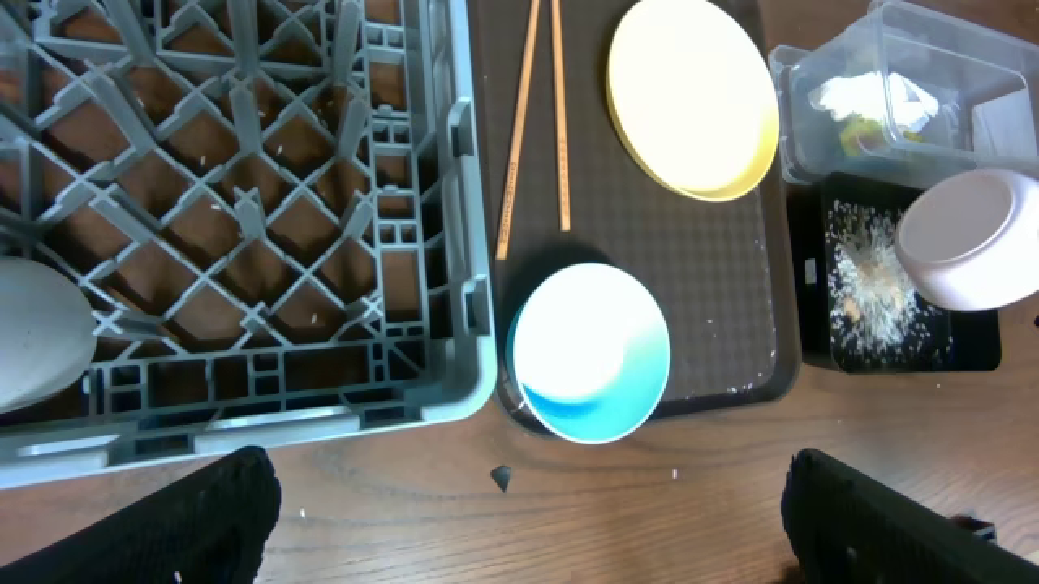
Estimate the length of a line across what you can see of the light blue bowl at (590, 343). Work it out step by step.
Physical size ≈ 11.6 cm
Opposite edges: (533, 412), (650, 295)
Apparent size = √((650 − 533)² + (412 − 295)²) = 165 px
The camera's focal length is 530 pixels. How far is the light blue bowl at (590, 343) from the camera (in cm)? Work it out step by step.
Depth = focal length × physical size / apparent size = 530 × 11.6 / 165 = 37.3 cm
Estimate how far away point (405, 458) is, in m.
0.343
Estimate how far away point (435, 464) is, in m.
0.351
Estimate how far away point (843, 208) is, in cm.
53.4
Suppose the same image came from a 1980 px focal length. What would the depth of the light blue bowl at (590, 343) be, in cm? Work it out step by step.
Depth = focal length × physical size / apparent size = 1980 × 11.6 / 165 = 139.2 cm
